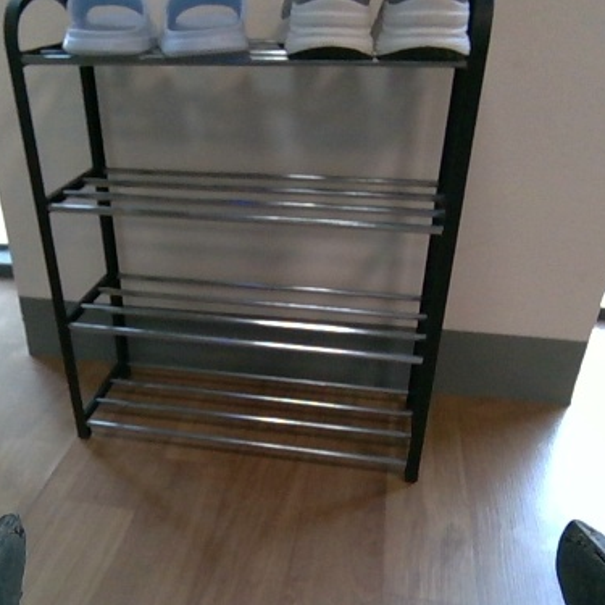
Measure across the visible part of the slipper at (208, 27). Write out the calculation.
Physical size ≈ 8.3 cm
Endpoints: (165, 27), (244, 27)
Size in the image = 244 - 165 = 79 px
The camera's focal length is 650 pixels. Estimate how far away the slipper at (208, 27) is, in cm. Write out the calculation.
Distance from the camera = focal length · physical size / size in the image = 650 · 8.3 / 79 = 68.3 cm
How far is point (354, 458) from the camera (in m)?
0.93
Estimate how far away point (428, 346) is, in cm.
78.9
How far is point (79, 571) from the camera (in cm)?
78.2
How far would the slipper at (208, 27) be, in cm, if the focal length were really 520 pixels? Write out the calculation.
Distance from the camera = focal length · physical size / size in the image = 520 · 8.3 / 79 = 54.6 cm
